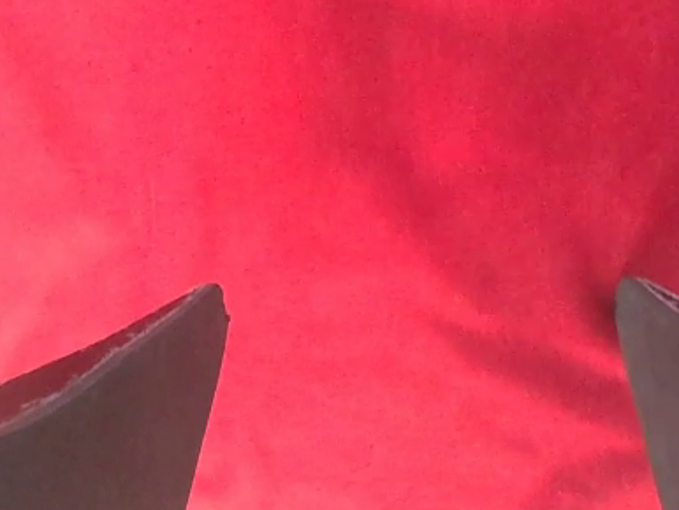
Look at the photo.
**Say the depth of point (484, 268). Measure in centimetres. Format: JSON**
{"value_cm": 16.4}

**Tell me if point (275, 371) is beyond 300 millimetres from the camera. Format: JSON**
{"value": false}

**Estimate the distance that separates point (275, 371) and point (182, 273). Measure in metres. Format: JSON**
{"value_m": 0.037}

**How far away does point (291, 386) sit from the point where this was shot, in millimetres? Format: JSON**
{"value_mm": 196}

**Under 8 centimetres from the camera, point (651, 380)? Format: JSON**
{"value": false}

